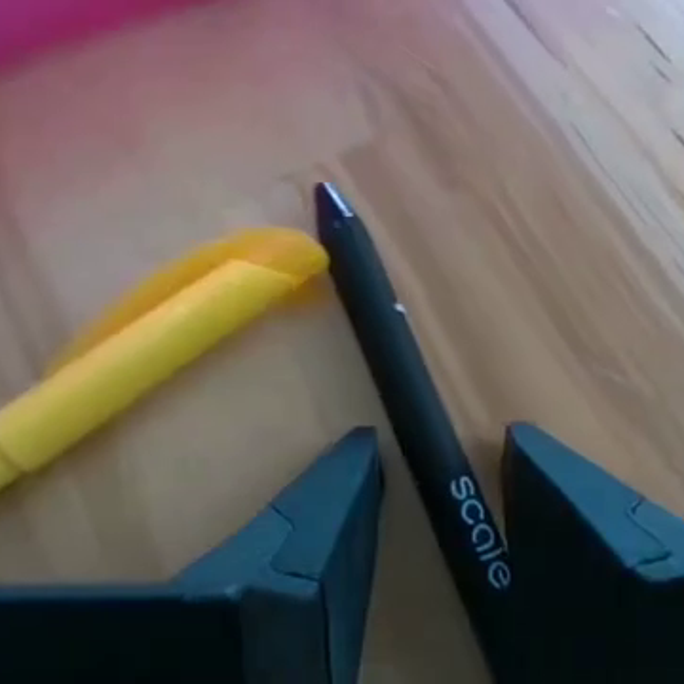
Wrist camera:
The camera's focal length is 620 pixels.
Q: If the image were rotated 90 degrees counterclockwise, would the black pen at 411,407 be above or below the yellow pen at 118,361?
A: above
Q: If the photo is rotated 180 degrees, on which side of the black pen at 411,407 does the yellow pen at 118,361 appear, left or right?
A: right
